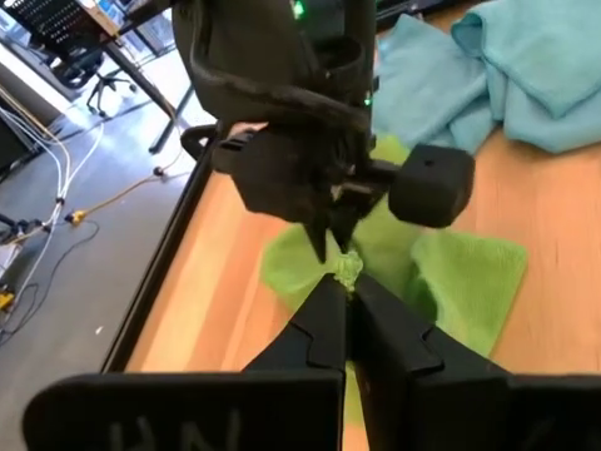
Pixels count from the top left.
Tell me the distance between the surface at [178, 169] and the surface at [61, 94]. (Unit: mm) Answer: About 2833 mm apart.
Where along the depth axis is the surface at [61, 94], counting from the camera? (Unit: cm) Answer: That's 449 cm.
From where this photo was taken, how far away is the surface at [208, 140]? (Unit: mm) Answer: It's roughly 649 mm from the lens.
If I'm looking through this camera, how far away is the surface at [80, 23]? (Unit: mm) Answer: About 2142 mm from the camera.
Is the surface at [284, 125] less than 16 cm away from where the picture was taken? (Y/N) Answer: N
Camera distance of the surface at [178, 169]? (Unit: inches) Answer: About 103 in.
